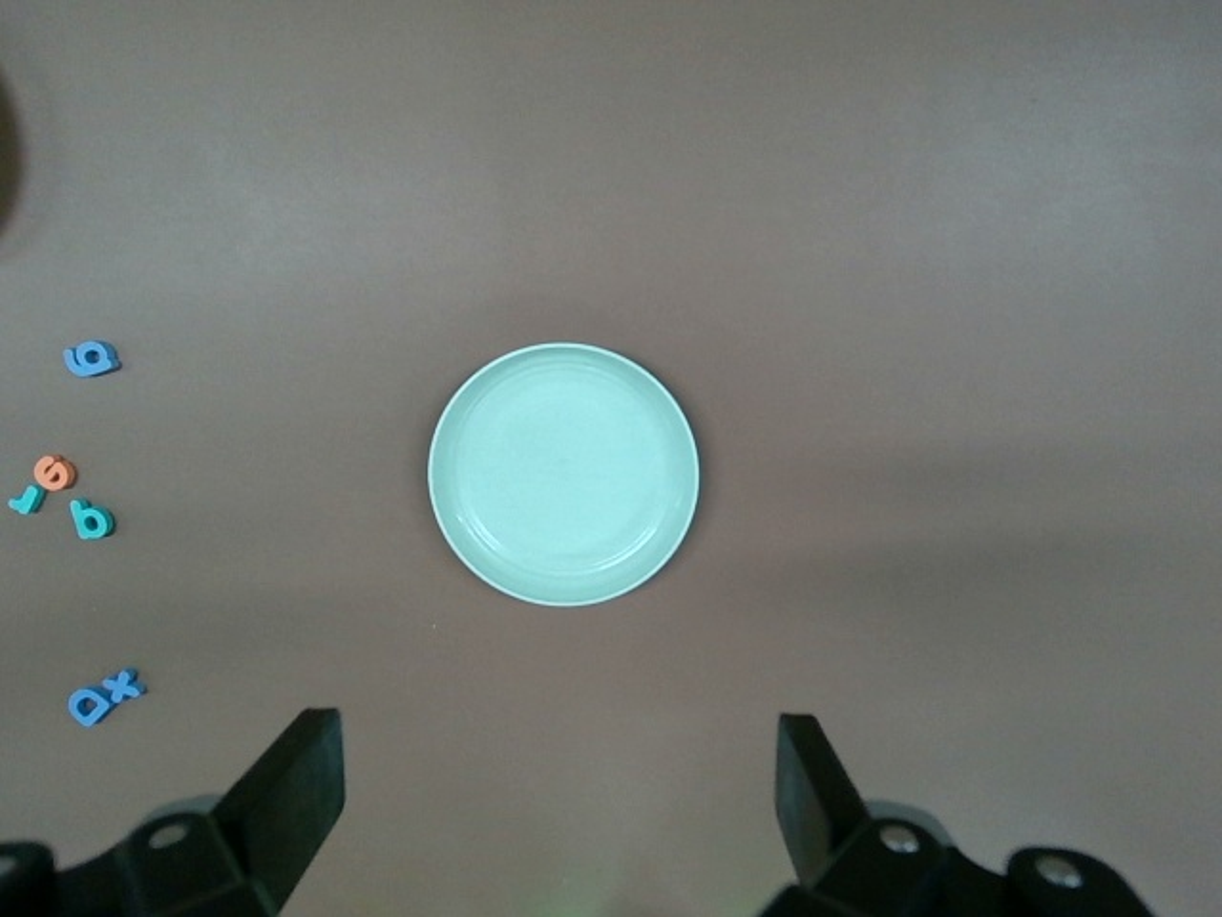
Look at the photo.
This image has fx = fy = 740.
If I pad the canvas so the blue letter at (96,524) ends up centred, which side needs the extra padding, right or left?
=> left
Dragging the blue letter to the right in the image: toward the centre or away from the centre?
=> toward the centre
